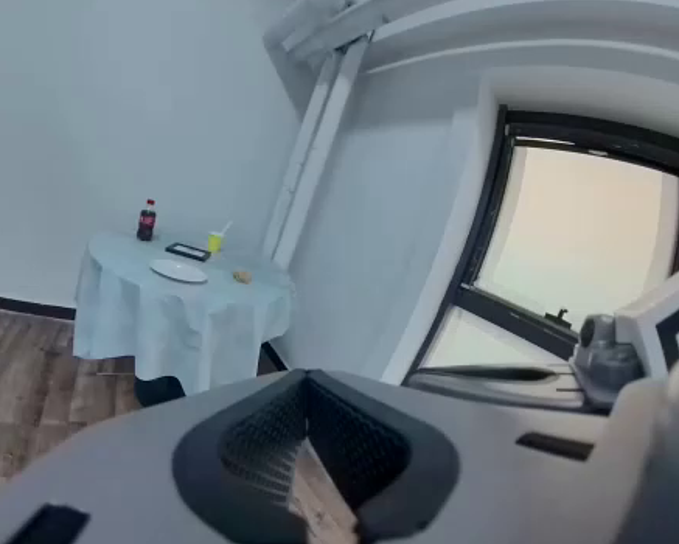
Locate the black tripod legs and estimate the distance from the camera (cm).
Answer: No black tripod legs in view, so I can't say.
Figure out whether the surface at (145, 417) or the surface at (502, 317) is nearer the camera. Answer in a sentence.
Answer: For the surface at (502, 317) versus the surface at (145, 417), closer to the camera is the surface at (145, 417).
Which is the more faraway one, the yellow cup or the surface at (454, 383)? Answer in a sentence.
Answer: Seen from the camera, of the yellow cup and the surface at (454, 383) the further one is the yellow cup.
Where in the image do you see the bottle, and how far from the camera (in cm)?
Answer: (148, 221), 68.5 cm
